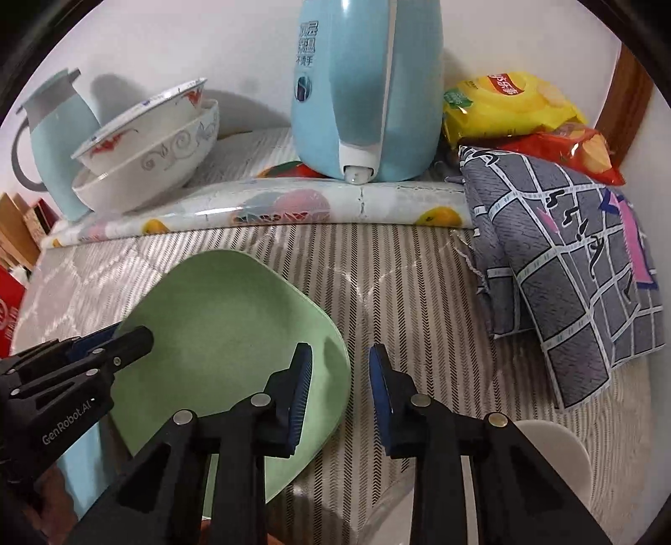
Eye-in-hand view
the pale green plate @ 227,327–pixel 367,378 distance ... 93 mm
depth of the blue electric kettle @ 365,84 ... 99 mm
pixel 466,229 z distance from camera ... 197 mm
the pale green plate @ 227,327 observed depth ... 154 mm
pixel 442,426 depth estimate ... 63 mm
